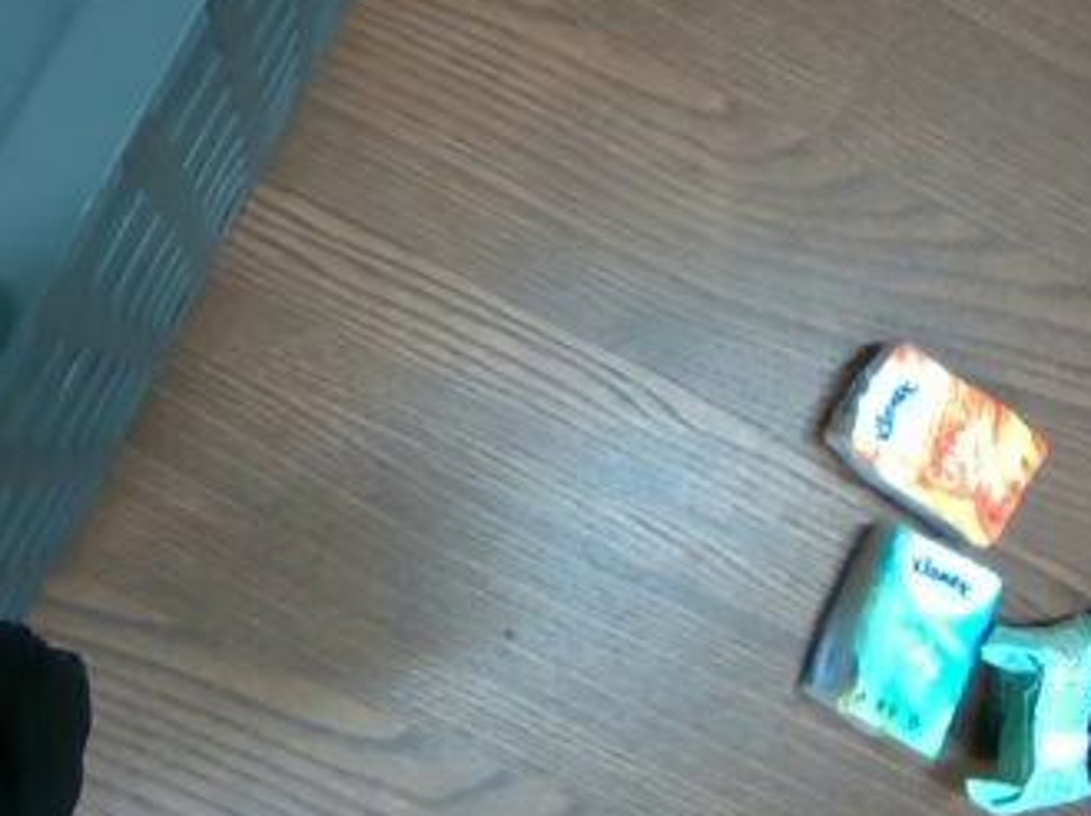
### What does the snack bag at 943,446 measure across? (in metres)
0.054 m

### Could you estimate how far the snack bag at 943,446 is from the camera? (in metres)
0.422 m

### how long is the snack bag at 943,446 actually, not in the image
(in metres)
0.079 m

